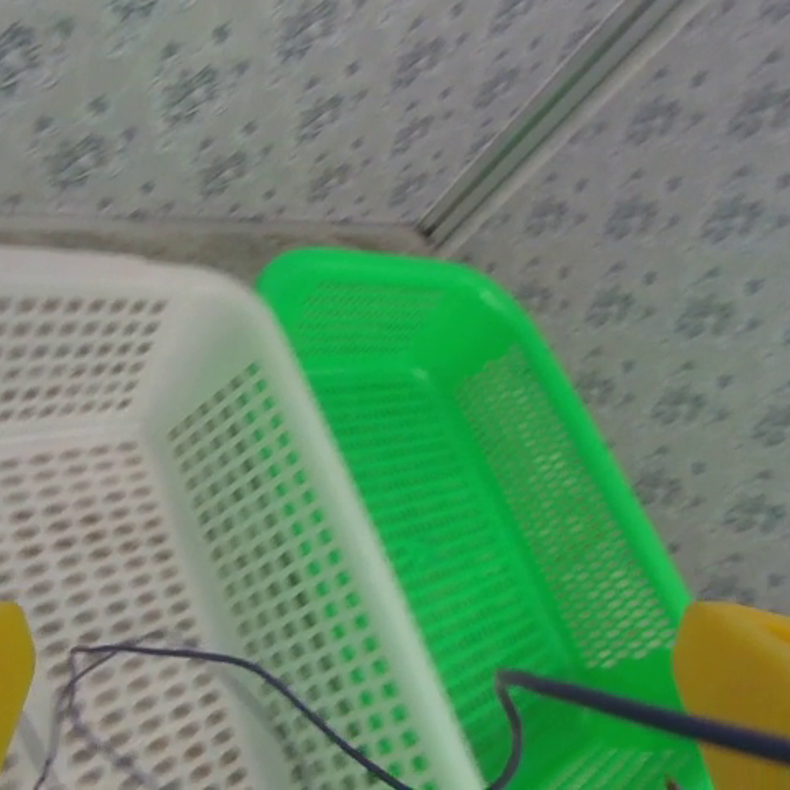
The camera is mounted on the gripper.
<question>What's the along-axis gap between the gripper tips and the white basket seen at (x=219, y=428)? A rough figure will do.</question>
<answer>About 9 inches.</answer>
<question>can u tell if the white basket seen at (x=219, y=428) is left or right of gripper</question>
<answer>Left, as far as I can tell.</answer>
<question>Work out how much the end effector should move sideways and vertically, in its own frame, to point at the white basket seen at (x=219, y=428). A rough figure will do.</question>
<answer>You'd move 3 inches left and 4 inches down.</answer>
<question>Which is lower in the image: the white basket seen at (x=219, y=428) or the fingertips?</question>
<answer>In the image, the fingertips appear lower than the white basket seen at (x=219, y=428).</answer>
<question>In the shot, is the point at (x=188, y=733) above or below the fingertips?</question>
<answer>In the shot, the point at (x=188, y=733) is below the fingertips.</answer>
